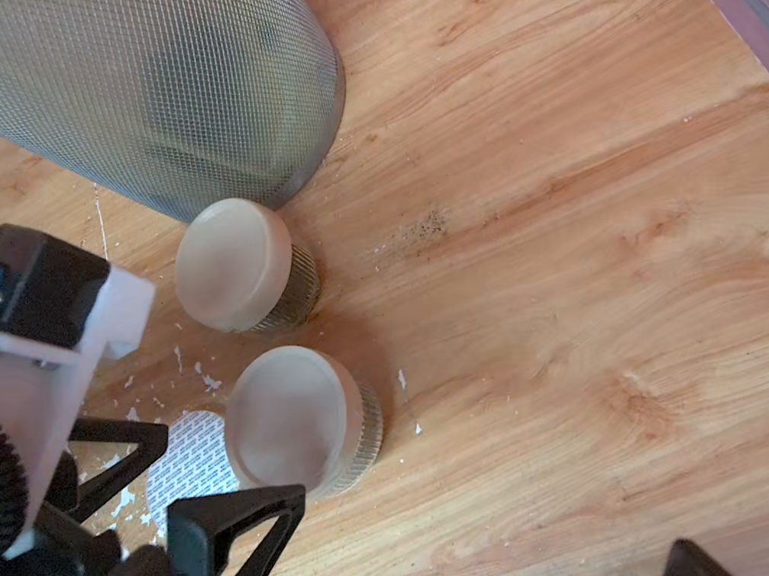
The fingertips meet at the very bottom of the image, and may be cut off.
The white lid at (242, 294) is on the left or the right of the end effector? Left
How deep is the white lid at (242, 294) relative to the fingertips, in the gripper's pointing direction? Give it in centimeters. 22.8 centimeters
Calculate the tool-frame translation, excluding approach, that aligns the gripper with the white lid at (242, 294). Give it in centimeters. 11.6 centimeters left; 6.8 centimeters down
